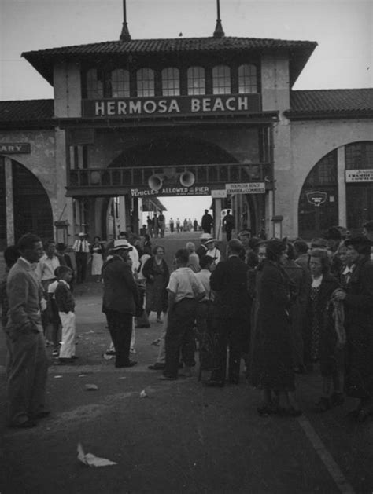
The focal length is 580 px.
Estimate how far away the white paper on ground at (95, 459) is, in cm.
484.4
